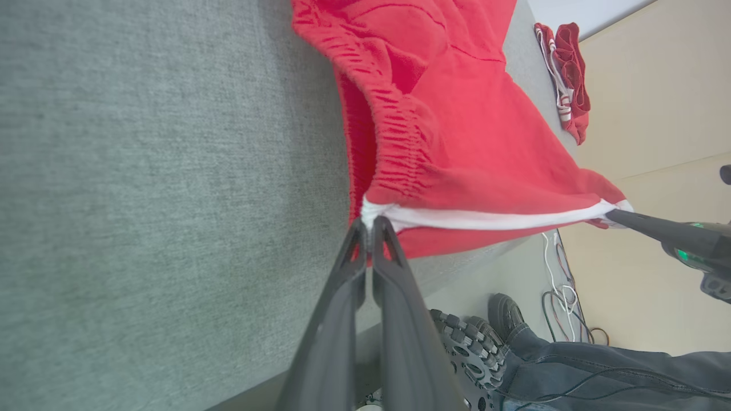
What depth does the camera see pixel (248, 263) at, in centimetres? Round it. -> 12 cm
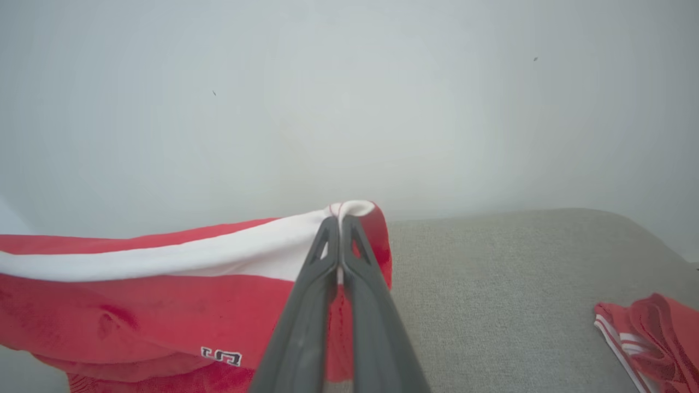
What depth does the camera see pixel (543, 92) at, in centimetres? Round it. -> 45 cm
